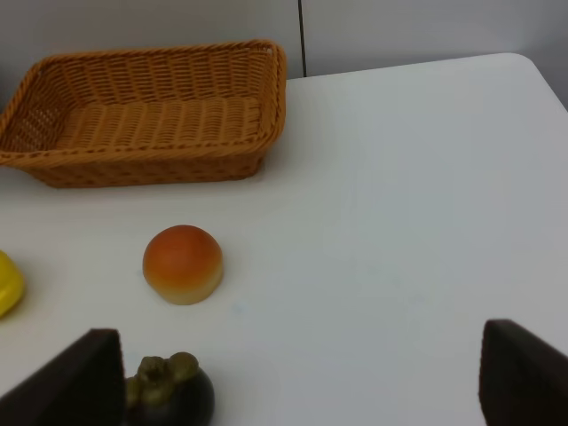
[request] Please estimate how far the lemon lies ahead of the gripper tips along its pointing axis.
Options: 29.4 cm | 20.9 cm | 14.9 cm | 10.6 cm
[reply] 29.4 cm
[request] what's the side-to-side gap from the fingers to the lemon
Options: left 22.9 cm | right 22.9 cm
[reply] left 22.9 cm
